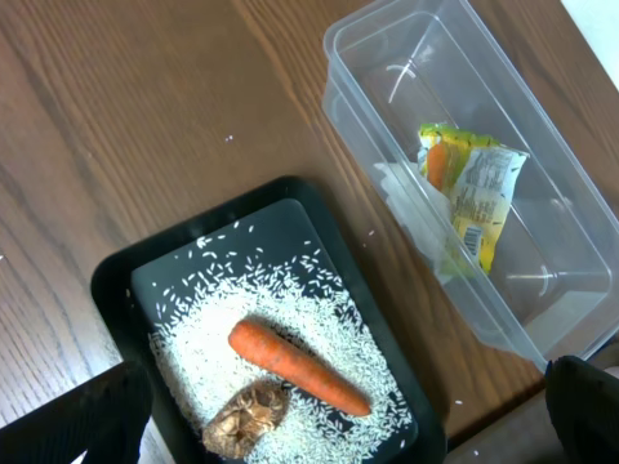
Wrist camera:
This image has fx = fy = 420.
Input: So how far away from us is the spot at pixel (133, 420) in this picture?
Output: Approx. 9.3 centimeters.
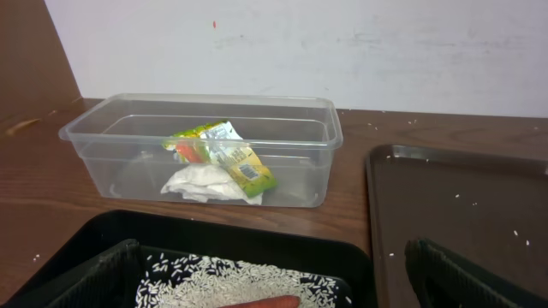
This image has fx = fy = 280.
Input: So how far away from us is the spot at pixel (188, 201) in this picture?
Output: Approx. 35.6 centimeters.
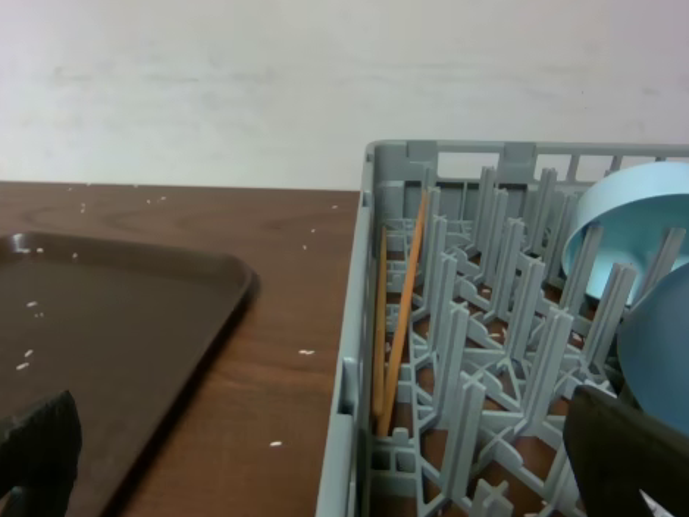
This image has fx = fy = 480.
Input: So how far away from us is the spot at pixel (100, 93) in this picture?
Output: Approx. 58.3 centimeters.
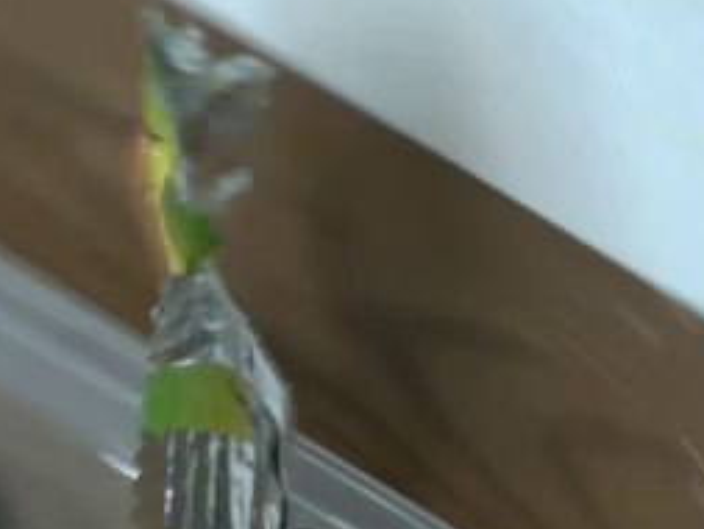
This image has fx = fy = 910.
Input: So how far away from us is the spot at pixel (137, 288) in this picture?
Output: Approx. 37.7 centimeters.
